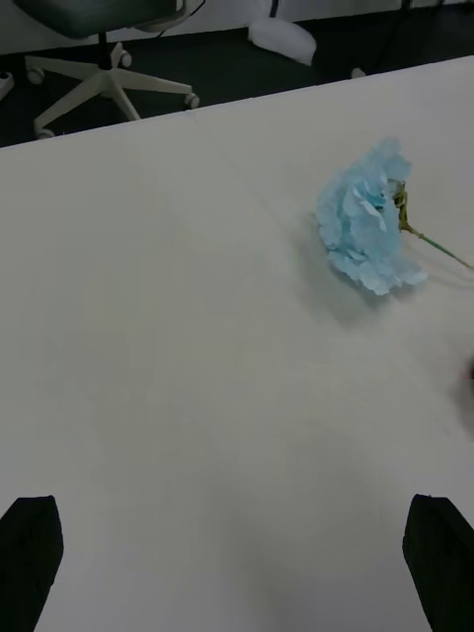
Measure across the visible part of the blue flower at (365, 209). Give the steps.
Actual size ~ 13.9 cm
Opposite edges: (358, 159), (377, 295)
Size in pixels = sqrt((377 - 358)**2 + (295 - 159)**2) = 137 px
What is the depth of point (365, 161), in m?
0.38
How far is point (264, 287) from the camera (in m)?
0.38
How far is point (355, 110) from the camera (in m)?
0.58
